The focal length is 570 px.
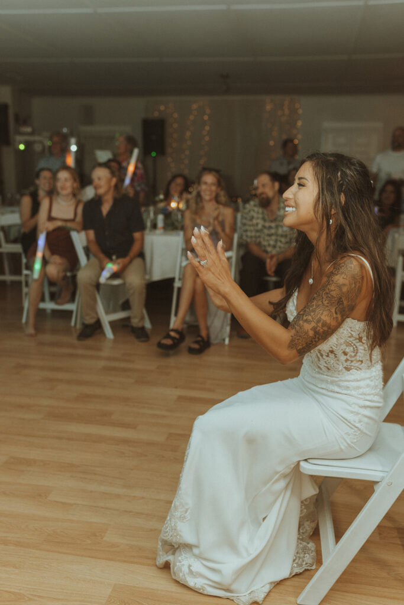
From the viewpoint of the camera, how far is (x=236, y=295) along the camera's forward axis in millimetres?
1495

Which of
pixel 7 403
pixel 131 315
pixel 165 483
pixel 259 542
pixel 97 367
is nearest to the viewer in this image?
pixel 259 542

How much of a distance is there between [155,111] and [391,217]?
6045mm

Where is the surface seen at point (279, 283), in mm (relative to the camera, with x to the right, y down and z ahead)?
(634, -157, 4660)

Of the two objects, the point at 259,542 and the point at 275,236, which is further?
the point at 275,236

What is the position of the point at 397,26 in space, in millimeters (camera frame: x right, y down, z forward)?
(1737, -2461, 5066)

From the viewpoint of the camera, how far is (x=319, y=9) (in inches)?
178

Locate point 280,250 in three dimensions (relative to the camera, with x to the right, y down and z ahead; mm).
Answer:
(638, -425, 4617)

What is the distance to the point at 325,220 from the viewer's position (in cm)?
161

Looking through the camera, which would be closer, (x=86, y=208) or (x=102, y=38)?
(x=86, y=208)

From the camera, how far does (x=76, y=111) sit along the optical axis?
11.0 metres

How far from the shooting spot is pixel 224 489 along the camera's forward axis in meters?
1.56

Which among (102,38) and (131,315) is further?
(102,38)

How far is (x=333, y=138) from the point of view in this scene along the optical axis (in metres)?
10.4

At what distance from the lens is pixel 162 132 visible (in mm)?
10570

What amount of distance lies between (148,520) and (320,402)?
798mm

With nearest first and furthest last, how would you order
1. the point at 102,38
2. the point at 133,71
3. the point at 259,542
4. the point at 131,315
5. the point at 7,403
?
the point at 259,542, the point at 7,403, the point at 131,315, the point at 102,38, the point at 133,71

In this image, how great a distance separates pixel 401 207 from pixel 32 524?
18.7ft

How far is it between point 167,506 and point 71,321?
9.80 ft

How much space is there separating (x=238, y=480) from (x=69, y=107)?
10.7 metres

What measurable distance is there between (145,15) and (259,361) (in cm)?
311

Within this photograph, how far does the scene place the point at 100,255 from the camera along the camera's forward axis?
4.38 m

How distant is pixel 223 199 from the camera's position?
4.45 metres
